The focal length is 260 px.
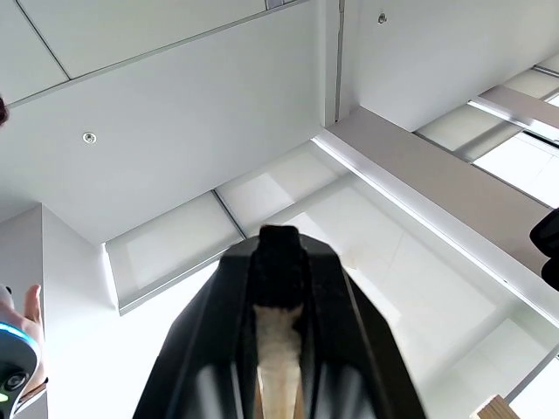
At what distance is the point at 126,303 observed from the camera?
5.950 feet

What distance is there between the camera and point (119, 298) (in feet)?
6.03

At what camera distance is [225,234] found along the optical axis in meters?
2.03

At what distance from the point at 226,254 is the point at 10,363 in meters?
0.25

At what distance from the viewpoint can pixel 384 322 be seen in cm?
6.2

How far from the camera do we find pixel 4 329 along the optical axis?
7.63 inches

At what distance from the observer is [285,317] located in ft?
0.23

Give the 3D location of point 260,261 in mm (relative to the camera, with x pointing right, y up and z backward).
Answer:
(-6, -11, -80)

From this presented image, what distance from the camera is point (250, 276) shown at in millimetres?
73

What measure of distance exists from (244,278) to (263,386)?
4.3 centimetres

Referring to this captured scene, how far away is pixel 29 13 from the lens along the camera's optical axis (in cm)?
108.8

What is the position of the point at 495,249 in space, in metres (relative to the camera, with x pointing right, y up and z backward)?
(1.197, -0.132, -1.474)

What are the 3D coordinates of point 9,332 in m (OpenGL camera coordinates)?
(-0.204, -0.081, -0.196)

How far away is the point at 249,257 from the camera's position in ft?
0.25
